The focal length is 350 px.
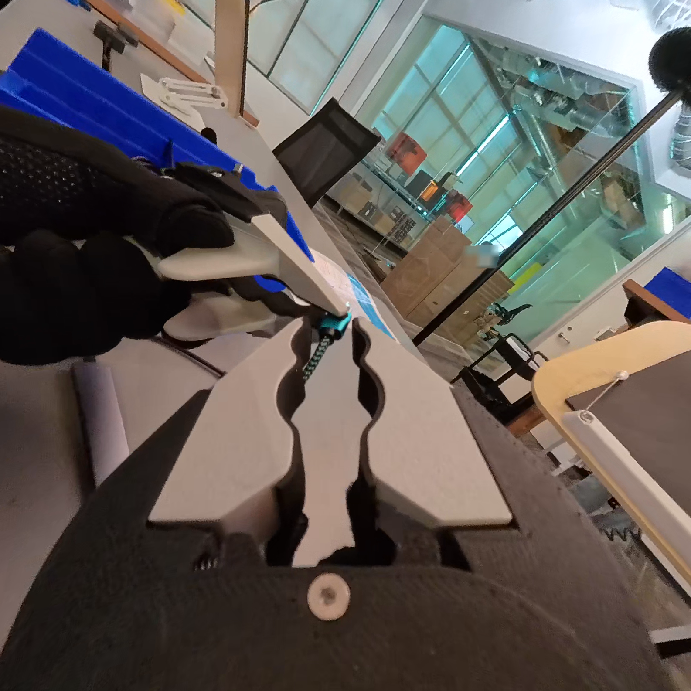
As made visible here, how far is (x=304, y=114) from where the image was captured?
4.83m

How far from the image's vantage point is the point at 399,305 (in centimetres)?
370.5

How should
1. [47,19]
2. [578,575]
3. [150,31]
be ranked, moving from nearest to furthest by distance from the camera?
[578,575] < [47,19] < [150,31]

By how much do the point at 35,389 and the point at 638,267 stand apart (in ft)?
14.83

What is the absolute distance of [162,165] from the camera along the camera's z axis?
1.452ft

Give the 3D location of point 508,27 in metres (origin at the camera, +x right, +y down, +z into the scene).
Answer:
(1.529, -2.980, 3.456)

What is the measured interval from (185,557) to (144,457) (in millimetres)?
26

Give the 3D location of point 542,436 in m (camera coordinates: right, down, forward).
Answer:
(2.047, 0.962, 3.724)

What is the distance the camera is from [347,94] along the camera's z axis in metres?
4.79

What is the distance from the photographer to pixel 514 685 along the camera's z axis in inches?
1.63

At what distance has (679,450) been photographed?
33.3 centimetres

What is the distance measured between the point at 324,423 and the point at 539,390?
0.23m

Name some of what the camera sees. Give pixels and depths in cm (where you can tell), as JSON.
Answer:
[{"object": "blue bin", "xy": [96, 103], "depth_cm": 38.7}, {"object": "braided cable", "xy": [315, 359]}]

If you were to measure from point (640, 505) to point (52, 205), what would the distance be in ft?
1.47

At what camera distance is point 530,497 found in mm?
68

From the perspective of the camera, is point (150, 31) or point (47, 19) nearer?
point (47, 19)

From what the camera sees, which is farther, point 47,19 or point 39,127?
point 47,19

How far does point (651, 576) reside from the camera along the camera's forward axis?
3.10m
